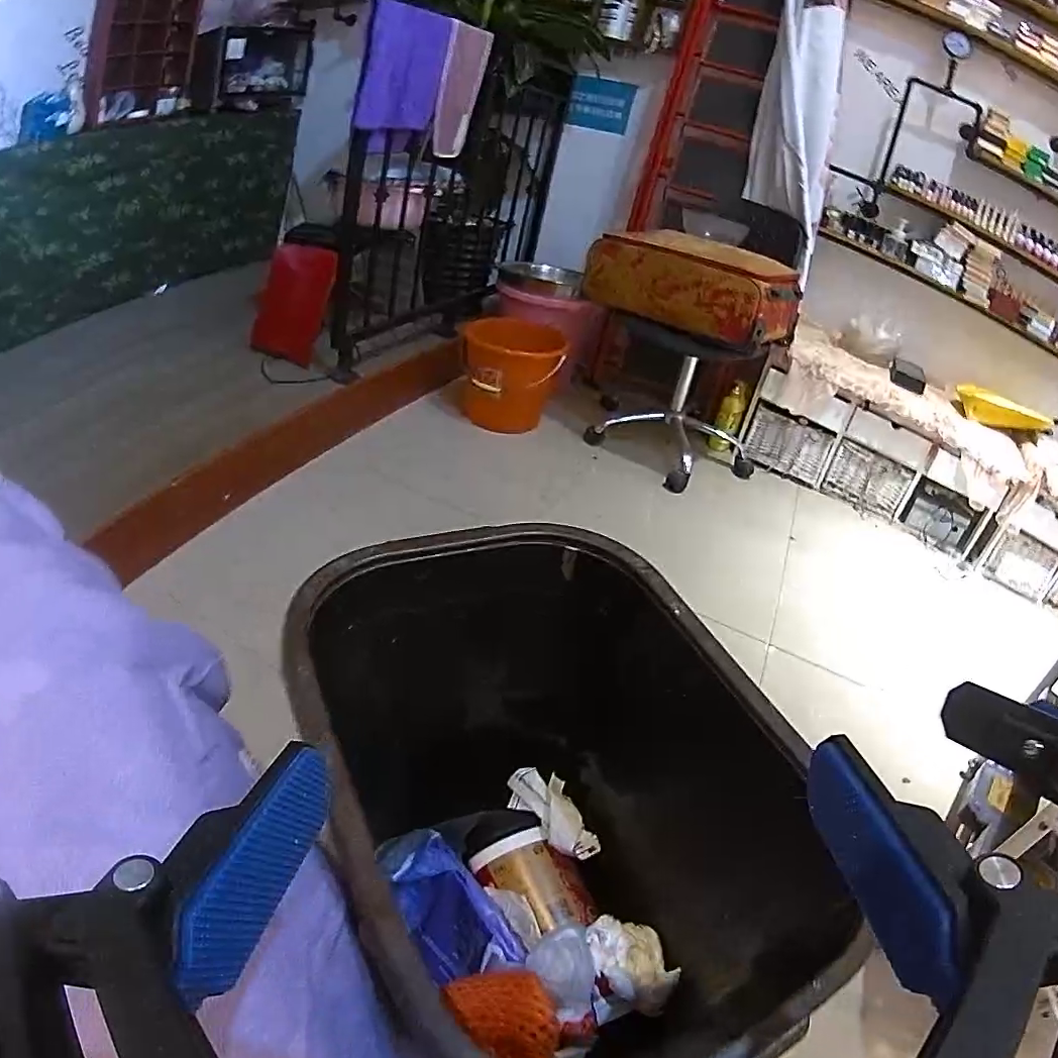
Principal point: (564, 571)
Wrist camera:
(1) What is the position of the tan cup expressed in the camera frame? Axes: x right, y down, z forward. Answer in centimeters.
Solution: [-3.2, 22.0, 42.2]
